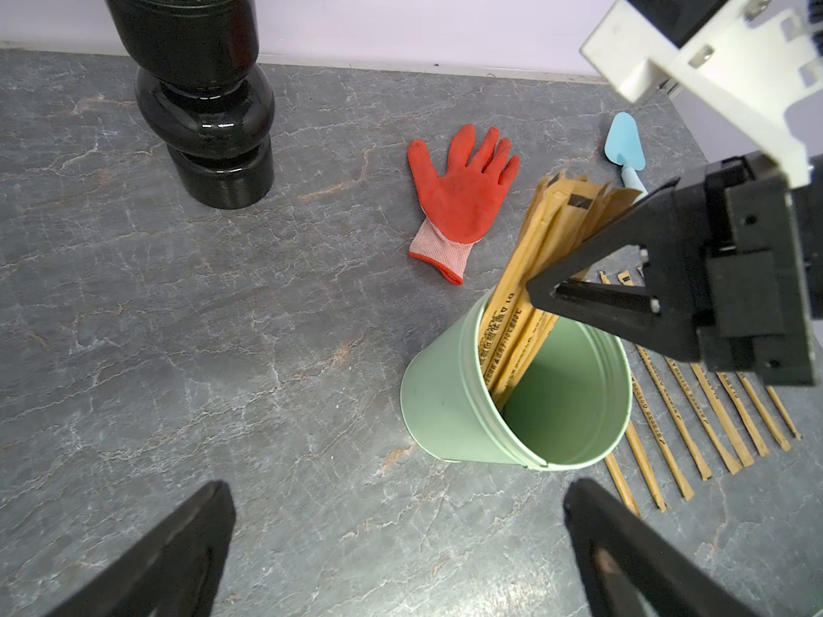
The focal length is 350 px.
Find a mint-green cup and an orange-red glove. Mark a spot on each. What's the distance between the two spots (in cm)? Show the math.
Mint-green cup: at (454, 405), depth ≈ 21.2 cm
Orange-red glove: at (464, 187), depth ≈ 42.4 cm
Offset across the image ≈ 19.8 cm
Depth offset = 42.4 - 21.2 = 21.2 cm
Distance = √(offset across the image² + depth offset²) = √(19.8² + 21.2²) = 29.0 cm
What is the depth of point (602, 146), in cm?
54.0
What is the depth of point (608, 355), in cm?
22.1
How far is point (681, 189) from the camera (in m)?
0.125
